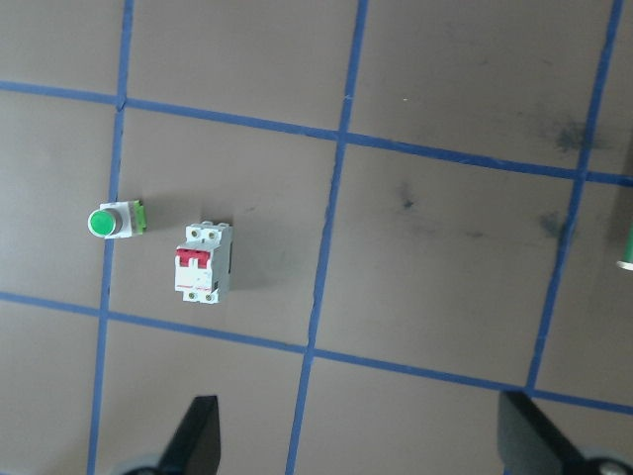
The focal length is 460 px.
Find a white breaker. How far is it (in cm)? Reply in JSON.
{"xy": [203, 259], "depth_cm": 43.0}
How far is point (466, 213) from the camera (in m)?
0.474
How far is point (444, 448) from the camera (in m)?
0.512
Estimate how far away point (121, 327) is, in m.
0.522
